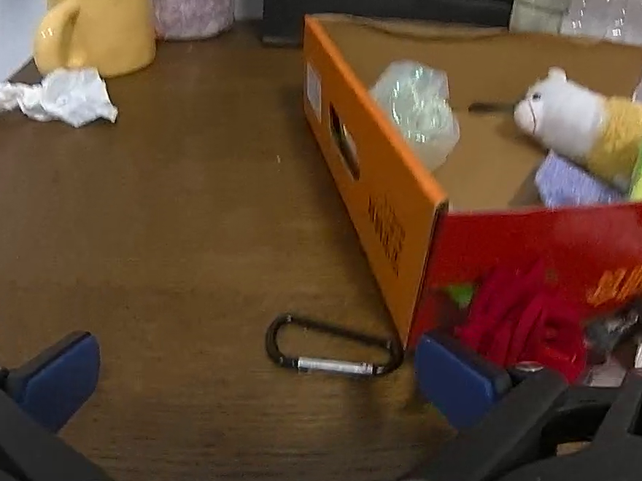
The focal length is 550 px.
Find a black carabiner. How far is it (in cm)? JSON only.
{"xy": [308, 364], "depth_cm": 20.3}
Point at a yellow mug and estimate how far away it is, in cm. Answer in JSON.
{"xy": [98, 22], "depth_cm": 42.1}
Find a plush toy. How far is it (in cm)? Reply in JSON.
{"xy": [588, 127], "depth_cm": 30.5}
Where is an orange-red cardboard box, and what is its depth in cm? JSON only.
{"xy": [438, 229], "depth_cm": 17.4}
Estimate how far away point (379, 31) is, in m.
0.36
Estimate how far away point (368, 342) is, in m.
0.21
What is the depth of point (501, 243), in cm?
18.1
